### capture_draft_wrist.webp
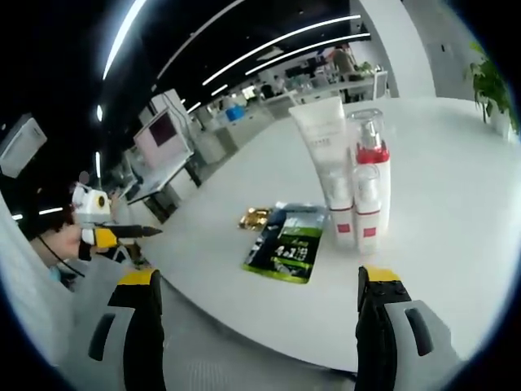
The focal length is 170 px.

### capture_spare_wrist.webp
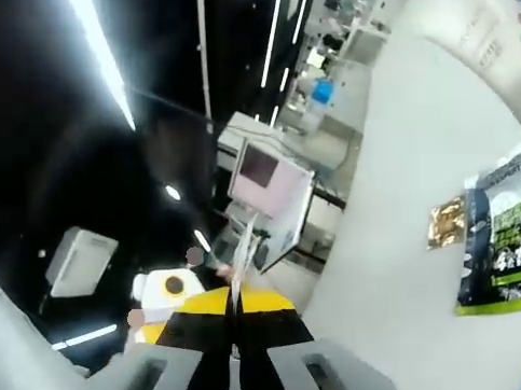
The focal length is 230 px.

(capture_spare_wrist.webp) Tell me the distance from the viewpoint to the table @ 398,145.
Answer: Around 45.8cm.
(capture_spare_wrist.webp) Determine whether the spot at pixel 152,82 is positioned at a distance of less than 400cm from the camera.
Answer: yep
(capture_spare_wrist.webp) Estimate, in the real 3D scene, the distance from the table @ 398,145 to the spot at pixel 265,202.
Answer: Estimated: 55.0cm.
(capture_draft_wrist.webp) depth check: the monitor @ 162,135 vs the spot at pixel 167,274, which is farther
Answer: It would be the monitor @ 162,135.
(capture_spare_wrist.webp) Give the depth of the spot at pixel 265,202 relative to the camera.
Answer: Looks like 89.2cm.
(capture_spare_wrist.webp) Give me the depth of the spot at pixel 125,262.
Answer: Roughly 337.2cm from the viewpoint.
